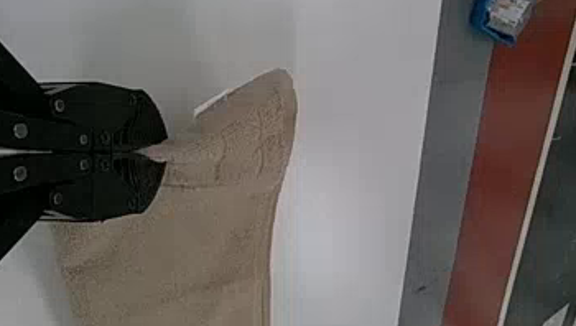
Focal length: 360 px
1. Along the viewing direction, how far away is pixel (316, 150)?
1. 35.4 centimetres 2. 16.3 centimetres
1
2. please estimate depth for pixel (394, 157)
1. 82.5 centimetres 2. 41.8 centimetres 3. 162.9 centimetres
2
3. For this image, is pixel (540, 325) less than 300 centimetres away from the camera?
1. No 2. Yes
1
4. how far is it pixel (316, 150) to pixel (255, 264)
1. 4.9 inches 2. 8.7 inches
1
